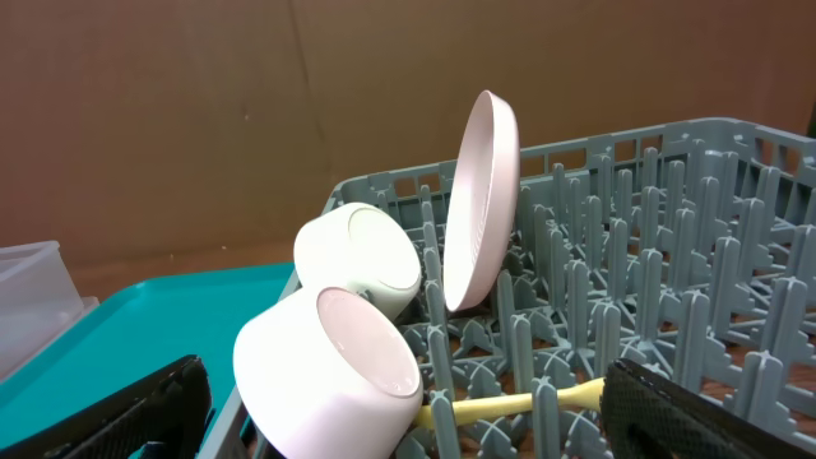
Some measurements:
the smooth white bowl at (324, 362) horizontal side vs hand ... left
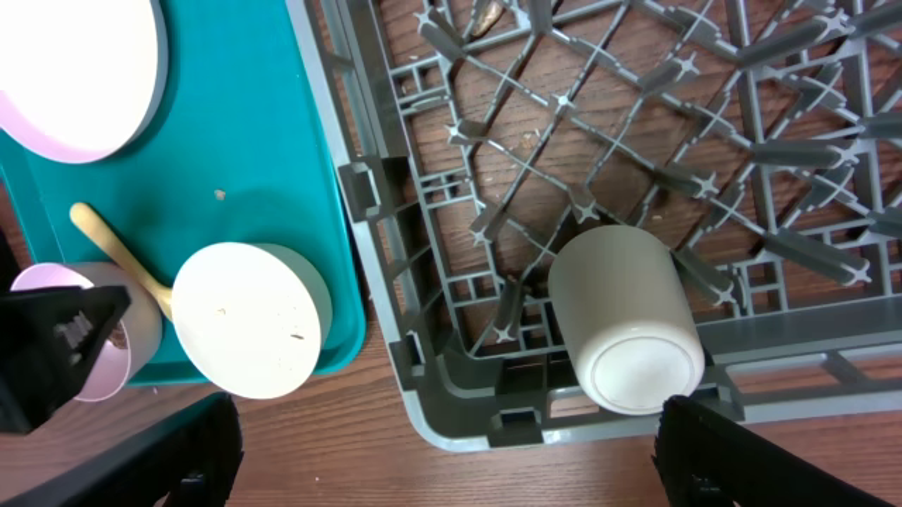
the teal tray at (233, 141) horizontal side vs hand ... left
